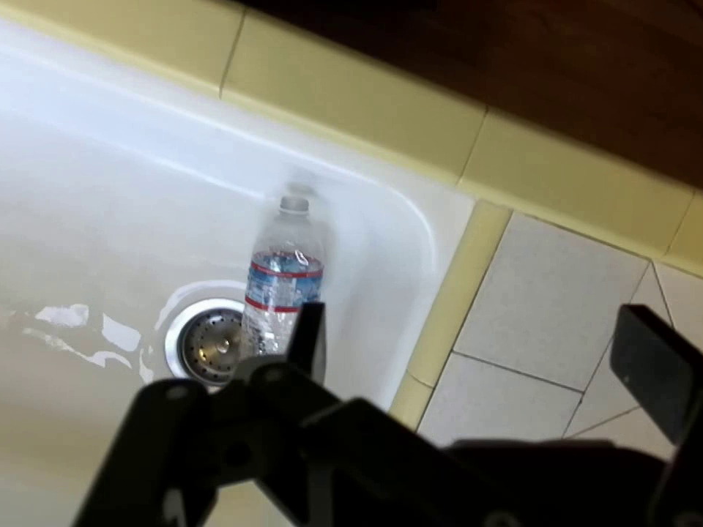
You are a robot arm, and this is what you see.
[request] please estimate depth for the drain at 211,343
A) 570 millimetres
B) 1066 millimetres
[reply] A)
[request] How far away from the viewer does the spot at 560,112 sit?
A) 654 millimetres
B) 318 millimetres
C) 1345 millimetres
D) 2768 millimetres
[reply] C)
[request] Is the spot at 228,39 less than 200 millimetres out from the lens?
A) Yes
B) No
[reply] B)
